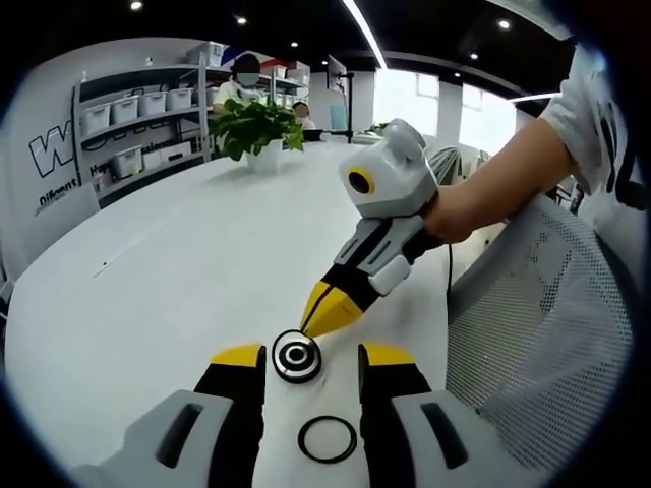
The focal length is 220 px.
Judge whether the wheel at pixel (x=297, y=358) lies more than 230 mm away from the camera.
1. Yes
2. No
Answer: 2.
Camera-to-spot at pixel (x=213, y=228) range?
1. 718 mm
2. 400 mm
Answer: 2.
Tell me if the spot at pixel (x=210, y=198) is nearer to the camera than 1000 mm.
1. No
2. Yes
Answer: 2.
So how far away from us is the spot at pixel (x=482, y=353) in this picture?
1. 286 mm
2. 101 mm
3. 170 mm
Answer: 3.
Based on this photo, what's the distance between the spot at pixel (x=368, y=106) and the wheel at pixel (x=297, y=358)?
1. 1301 mm
2. 2721 mm
3. 5692 mm
Answer: 3.
Would you say the spot at pixel (x=287, y=170) or the spot at pixel (x=368, y=106) is farther from the camera?
1. the spot at pixel (x=287, y=170)
2. the spot at pixel (x=368, y=106)
Answer: 2.
So how far is the spot at pixel (x=213, y=228) from the spot at pixel (x=327, y=399)?
1. 263 mm
2. 375 mm
Answer: 2.
